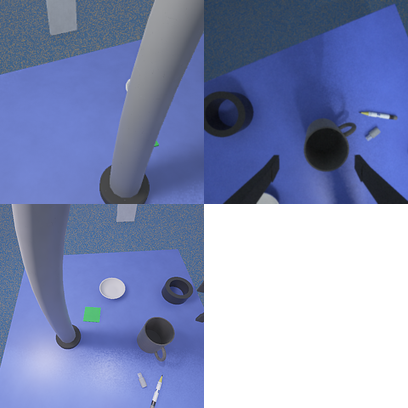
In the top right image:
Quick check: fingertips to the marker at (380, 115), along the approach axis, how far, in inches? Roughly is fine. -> 10 in
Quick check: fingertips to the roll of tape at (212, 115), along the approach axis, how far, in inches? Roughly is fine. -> 9 in
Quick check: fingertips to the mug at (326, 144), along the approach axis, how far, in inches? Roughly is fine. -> 10 in
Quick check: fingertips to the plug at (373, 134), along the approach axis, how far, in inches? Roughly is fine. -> 10 in
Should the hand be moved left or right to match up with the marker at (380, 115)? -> right
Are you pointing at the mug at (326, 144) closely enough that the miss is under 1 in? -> no
